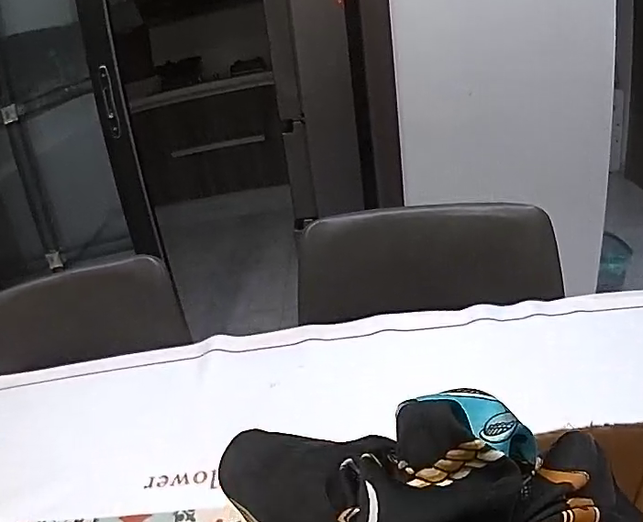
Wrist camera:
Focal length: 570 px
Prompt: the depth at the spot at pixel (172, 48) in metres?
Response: 3.61 m

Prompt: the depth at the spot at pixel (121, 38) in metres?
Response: 3.57 m

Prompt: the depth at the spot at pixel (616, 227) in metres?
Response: 2.73 m

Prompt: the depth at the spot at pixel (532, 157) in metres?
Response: 1.49 m

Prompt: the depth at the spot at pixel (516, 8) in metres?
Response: 1.31 m

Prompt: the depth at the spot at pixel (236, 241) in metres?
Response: 2.98 m

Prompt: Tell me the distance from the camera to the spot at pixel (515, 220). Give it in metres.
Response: 0.78 m

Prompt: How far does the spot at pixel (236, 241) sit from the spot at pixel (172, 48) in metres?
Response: 1.63 m

